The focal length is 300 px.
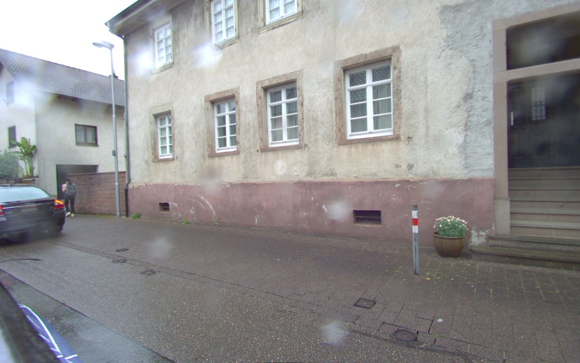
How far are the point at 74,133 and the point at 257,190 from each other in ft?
57.3

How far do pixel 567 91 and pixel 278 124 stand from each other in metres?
6.02

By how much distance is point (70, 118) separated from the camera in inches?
747

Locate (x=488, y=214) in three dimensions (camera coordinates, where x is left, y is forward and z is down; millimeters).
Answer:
(-3288, 4889, 529)

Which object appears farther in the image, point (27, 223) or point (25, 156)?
point (25, 156)

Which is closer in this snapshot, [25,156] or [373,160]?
[373,160]

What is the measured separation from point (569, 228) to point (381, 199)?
2.74 meters

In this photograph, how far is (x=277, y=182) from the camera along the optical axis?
23.6ft

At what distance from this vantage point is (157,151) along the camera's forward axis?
10402 millimetres

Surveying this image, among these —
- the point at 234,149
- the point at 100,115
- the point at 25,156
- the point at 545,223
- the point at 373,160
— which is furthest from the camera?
the point at 100,115

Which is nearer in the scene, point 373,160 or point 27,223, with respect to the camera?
point 373,160

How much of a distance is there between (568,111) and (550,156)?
851mm

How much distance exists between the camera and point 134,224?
32.4ft

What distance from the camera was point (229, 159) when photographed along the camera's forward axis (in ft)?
26.9

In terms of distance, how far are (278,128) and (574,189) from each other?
227 inches

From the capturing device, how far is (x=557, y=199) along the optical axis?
5.02 metres

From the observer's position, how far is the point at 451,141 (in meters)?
5.20

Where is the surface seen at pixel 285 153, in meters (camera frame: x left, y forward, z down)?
(-0.01, 7.13, -0.62)

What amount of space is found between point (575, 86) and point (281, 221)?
249 inches

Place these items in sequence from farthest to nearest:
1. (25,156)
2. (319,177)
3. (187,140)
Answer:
1. (25,156)
2. (187,140)
3. (319,177)

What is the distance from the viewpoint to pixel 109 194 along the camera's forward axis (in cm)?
1196

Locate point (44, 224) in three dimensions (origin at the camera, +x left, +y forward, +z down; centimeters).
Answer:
(582, 729, 104)

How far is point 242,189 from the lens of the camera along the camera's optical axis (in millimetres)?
7872
